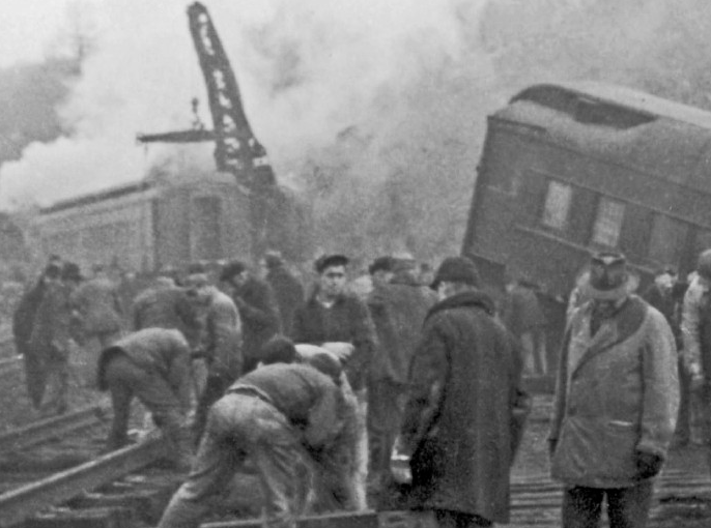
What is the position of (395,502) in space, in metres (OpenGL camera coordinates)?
(0.18, -1.06, -6.63)

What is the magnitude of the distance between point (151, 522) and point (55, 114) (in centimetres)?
2186

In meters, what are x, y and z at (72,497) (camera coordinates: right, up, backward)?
(-1.96, -1.61, -10.37)

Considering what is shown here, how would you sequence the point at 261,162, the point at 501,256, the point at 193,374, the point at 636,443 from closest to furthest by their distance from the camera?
the point at 636,443, the point at 193,374, the point at 501,256, the point at 261,162

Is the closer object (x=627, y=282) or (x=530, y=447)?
(x=627, y=282)

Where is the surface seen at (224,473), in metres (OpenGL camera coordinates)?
(-0.64, -1.02, -7.28)

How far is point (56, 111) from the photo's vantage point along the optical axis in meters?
29.7

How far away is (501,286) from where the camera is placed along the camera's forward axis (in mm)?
18778

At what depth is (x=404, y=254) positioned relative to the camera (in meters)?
11.3

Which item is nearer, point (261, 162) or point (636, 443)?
point (636, 443)

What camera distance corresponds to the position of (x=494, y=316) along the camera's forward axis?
6.75 metres

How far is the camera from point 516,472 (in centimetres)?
1158

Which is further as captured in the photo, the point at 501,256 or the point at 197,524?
the point at 501,256

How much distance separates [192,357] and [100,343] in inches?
231

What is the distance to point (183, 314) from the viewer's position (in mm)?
13294

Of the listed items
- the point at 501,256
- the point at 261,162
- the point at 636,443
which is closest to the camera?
the point at 636,443

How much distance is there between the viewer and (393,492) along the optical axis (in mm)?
6628

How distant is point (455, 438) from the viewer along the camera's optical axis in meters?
6.47

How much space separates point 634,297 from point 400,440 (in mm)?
1253

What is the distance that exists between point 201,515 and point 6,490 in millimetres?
4240

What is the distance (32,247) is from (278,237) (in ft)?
17.1

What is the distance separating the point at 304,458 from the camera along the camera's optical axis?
749cm

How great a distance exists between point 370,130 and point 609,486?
2562 cm
